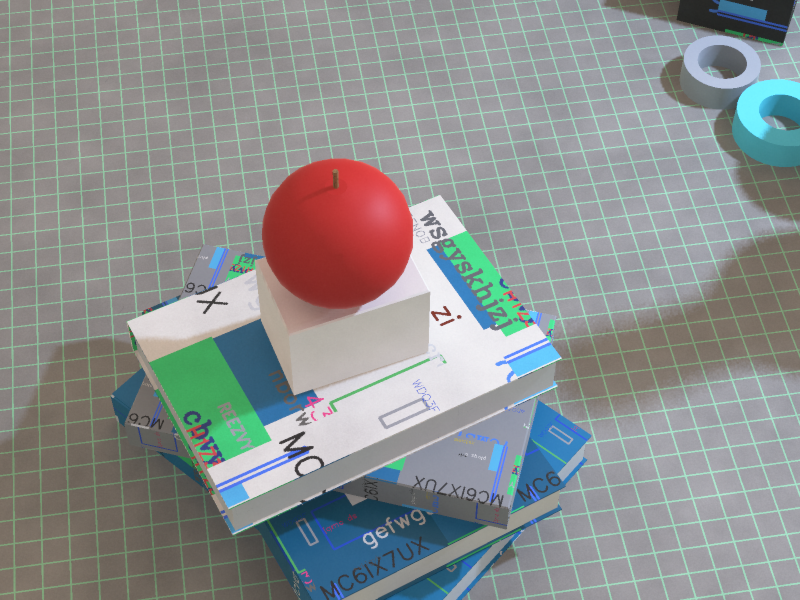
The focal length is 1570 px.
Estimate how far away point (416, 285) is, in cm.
74.5
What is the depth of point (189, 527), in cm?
82.8
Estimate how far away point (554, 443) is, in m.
0.83
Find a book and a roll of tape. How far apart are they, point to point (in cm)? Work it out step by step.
Book: pixel (350, 418), depth: about 75.8 cm
Roll of tape: pixel (720, 56), depth: about 103.9 cm
Difference in the image plane: about 32.2 cm
Depth difference = 103.9 - 75.8 = 28.1 cm
Total distance = sqrt(difference in the image plane^2 + depth difference^2) = sqrt(32.2^2 + 28.1^2) = 42.7 cm
